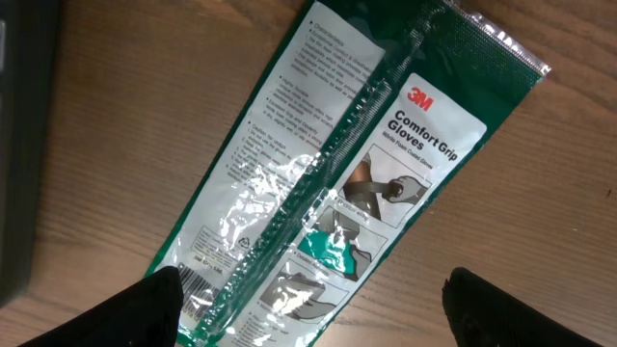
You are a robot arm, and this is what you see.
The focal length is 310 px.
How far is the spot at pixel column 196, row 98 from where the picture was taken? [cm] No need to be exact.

20

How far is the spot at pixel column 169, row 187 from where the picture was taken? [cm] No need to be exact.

22

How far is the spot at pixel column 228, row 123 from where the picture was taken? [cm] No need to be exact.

20

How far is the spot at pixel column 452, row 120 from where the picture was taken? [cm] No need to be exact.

19

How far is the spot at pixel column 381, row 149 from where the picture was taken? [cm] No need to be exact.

19

